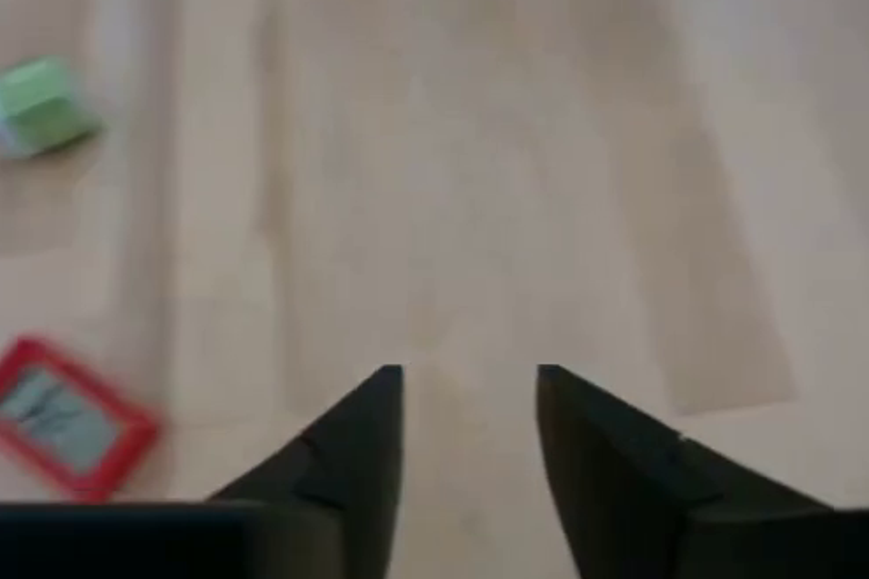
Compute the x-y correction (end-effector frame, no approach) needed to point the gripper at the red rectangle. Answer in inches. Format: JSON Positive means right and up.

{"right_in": -5.4, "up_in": -2.3}

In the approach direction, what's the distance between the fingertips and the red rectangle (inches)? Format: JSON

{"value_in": 3.0}

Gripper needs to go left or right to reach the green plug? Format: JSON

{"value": "left"}

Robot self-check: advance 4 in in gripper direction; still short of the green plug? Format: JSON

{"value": true}

